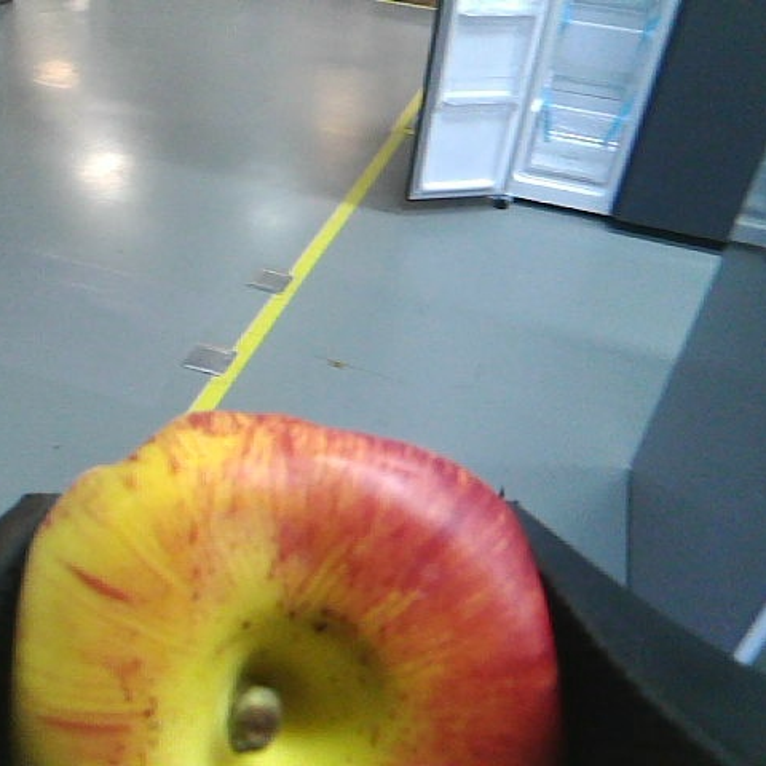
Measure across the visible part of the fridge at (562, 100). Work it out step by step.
Physical size ≈ 73.6 cm
Edges: (426, 90), (644, 107)
Size in the image = √((644 − 426)² + (107 − 90)²) = 219 px
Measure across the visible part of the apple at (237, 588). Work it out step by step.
Physical size ≈ 5.9 cm
Edges: (23, 588), (541, 588)
Size in the image = 541 − 23 = 518 px
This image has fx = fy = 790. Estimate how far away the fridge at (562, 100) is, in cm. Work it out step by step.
Depth = focal length × physical size / size in the image = 790 × 73.6 / 219 = 265.5 cm
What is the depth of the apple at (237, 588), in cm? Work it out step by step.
Depth = focal length × physical size / size in the image = 790 × 5.9 / 518 = 9.0 cm
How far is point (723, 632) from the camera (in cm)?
103.1
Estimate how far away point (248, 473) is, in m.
0.091
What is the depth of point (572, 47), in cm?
296.0
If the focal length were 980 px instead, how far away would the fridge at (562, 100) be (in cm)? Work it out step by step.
Depth = focal length × physical size / size in the image = 980 × 73.6 / 219 = 329.4 cm
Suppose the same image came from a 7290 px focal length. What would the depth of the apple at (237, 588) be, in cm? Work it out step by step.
Depth = focal length × physical size / size in the image = 7290 × 5.9 / 518 = 83.0 cm
